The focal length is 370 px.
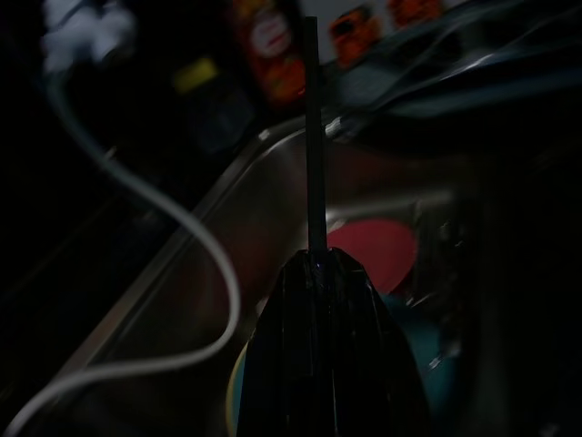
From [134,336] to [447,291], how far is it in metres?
0.361

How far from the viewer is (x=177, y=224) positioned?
1.623ft

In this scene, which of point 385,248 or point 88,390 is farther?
point 385,248

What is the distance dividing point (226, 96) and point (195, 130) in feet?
0.274

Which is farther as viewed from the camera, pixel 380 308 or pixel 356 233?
pixel 356 233

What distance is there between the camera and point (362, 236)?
58.0 cm

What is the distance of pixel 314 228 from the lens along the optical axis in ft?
0.384

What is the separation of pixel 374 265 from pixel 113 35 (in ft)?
1.360

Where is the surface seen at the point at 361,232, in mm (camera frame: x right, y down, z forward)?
(113, 21, 585)

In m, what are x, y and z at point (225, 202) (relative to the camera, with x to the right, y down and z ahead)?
(-0.100, -0.026, 0.547)

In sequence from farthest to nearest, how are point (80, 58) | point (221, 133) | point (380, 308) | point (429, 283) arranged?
1. point (221, 133)
2. point (429, 283)
3. point (80, 58)
4. point (380, 308)

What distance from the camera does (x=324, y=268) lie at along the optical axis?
98 mm

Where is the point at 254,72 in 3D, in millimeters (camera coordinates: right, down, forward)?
(-66, -262, 642)

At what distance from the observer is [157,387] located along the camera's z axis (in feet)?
1.226

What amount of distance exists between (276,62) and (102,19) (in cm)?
35.6

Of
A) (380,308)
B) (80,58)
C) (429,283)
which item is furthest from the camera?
(429,283)

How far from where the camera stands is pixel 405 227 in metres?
0.550

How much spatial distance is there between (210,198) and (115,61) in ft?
0.800

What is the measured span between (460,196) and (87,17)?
1.647 ft

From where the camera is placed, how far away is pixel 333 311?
0.268 feet

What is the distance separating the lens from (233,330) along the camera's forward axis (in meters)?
0.469

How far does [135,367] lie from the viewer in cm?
35.7

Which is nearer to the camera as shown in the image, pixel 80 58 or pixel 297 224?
pixel 80 58
